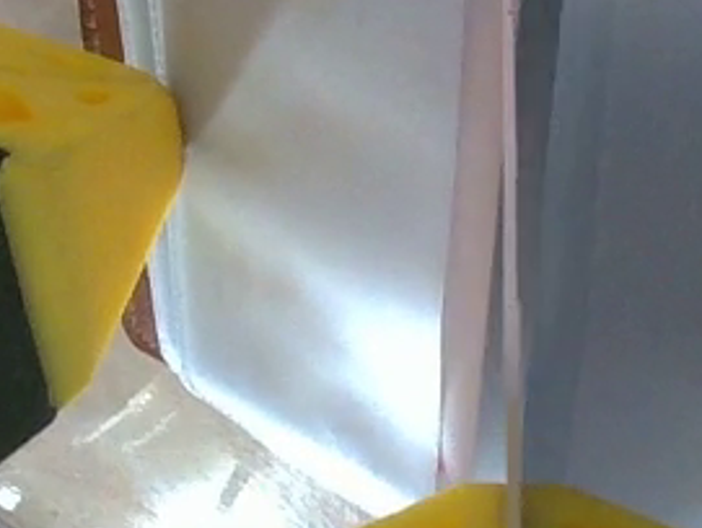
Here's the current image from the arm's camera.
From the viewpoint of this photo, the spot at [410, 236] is twelve centimetres away.
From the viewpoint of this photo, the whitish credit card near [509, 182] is eleven centimetres away.
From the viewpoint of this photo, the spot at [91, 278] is twelve centimetres away.
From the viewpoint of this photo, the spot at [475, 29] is ten centimetres away.
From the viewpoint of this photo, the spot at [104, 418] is twenty-three centimetres away.
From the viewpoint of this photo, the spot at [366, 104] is twelve centimetres away.
